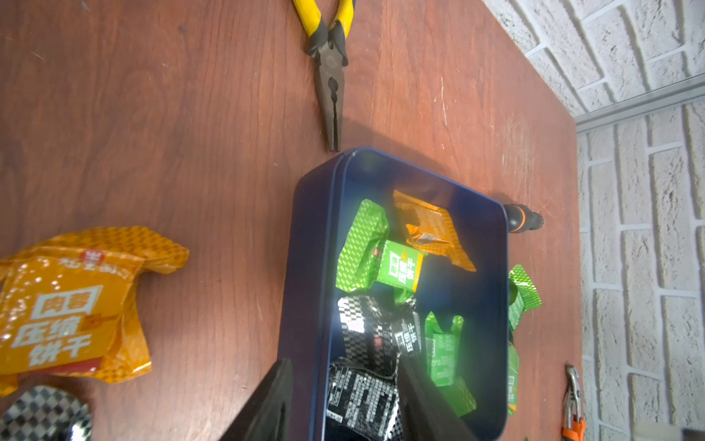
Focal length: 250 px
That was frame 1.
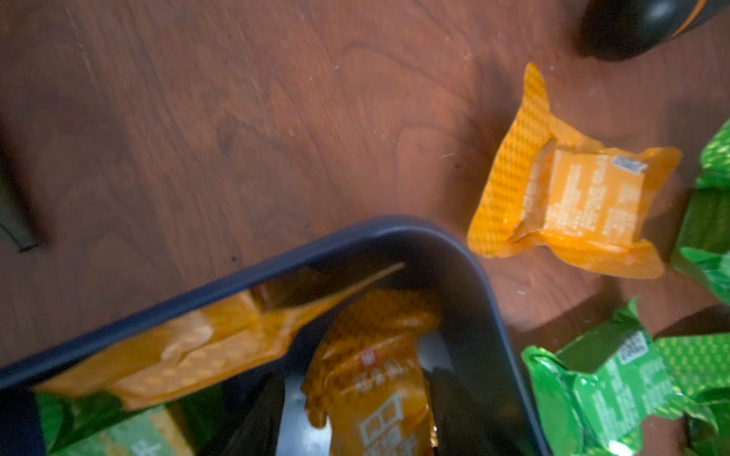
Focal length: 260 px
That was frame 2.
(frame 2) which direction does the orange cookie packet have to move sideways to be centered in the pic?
Left.
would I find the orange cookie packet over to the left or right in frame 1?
Left.
